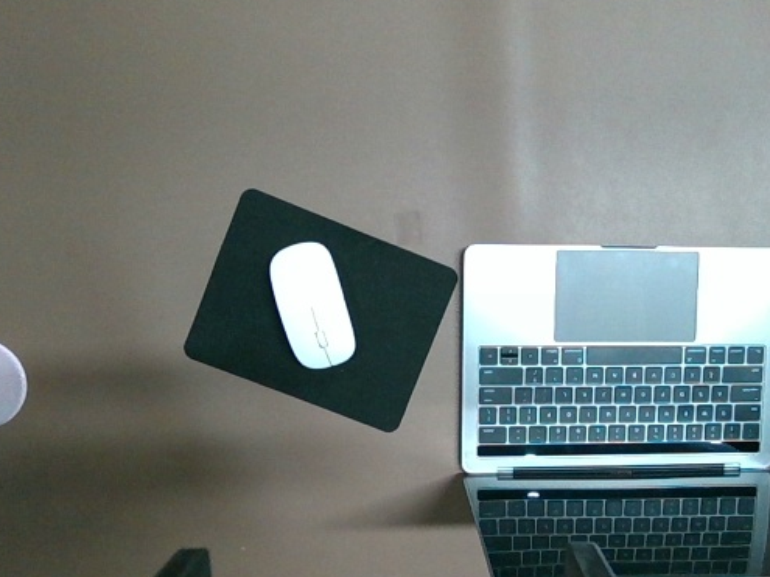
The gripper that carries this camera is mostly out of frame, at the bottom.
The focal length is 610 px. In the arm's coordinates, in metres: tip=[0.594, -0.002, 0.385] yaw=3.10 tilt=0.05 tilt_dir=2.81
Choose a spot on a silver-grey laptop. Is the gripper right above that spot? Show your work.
Silver-grey laptop: at (619, 363)
Where the gripper would land: (400, 357)
Gap right in the picture ≈ 0.204 m
Gap up in the picture ≈ -0.011 m
Picture right, in the arm's axes = (cos(yaw), sin(yaw)) = (cos(3.10), sin(3.10)) = (-0.999, 0.042)
Picture up, in the arm's axes = (-sin(yaw), cos(yaw)) = (-0.042, -0.999)
Move = gap right · picture right + gap up · picture up = 0.204 · (-0.999, 0.042) + (-0.011) · (-0.042, -0.999) = (-0.203, 0.020) m
Target = tip + move = (0.594, -0.002) + (-0.203, 0.020) = (0.391, 0.018) m
Length of the move = √((-0.203)² + 0.020²) = 0.204 m
Lined up (within 0.02 m)? 0.204 ≥ 0.02, so no
